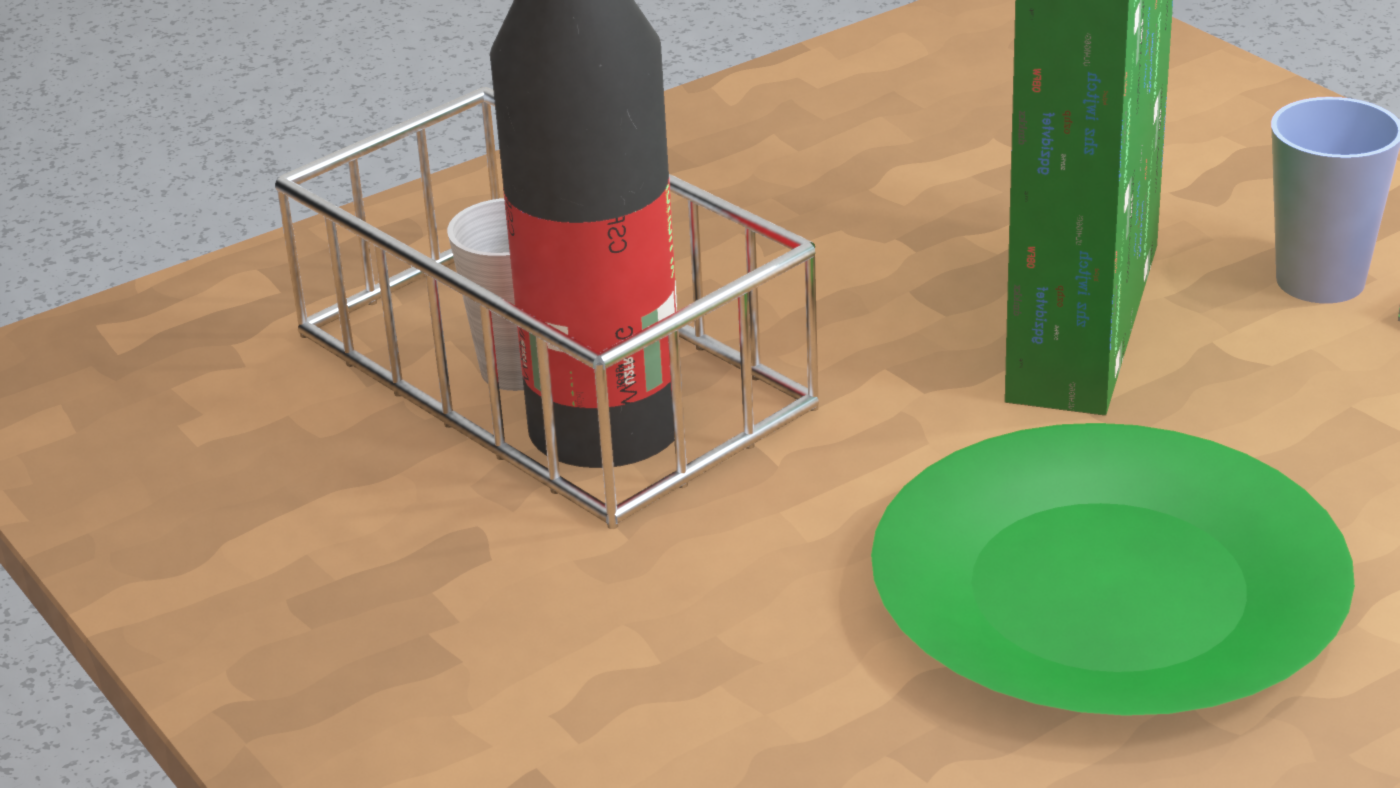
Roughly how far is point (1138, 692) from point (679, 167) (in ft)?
1.971

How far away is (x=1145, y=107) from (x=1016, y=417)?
0.186 metres

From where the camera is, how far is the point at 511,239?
4.334ft

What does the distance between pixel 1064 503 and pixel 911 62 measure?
53.9cm

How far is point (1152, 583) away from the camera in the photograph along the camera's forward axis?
125.8cm

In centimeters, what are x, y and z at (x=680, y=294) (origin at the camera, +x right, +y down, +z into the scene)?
(-1.2, -6.1, 151.9)

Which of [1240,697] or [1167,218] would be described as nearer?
[1240,697]

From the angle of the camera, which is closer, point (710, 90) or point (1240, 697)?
point (1240, 697)

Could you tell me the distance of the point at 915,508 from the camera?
1.297 m

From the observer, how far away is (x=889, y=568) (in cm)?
125.4

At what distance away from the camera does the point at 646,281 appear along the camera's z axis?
1318 mm

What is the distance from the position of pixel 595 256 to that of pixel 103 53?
2.452m

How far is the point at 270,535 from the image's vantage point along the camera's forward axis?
1333 millimetres

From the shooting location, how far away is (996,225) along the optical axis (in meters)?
1.571

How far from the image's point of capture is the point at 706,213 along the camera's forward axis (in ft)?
5.251

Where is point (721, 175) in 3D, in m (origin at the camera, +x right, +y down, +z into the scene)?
(0.014, -0.144, 1.642)

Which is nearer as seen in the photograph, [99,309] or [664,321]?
[664,321]

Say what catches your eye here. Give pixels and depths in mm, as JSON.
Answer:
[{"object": "cup", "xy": [1330, 193], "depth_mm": 1427}]
